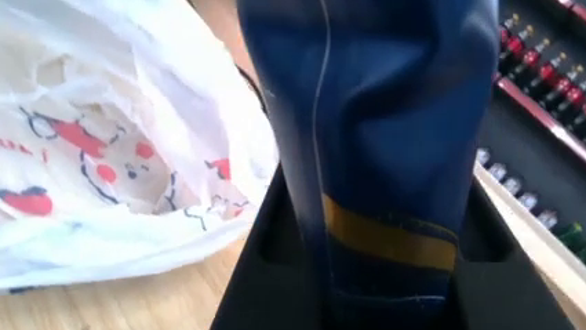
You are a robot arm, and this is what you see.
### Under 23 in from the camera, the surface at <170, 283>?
Yes

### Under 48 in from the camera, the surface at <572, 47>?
No

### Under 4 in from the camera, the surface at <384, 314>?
Yes

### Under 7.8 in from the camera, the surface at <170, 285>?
No

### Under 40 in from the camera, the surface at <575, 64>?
No

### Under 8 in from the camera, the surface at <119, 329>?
No

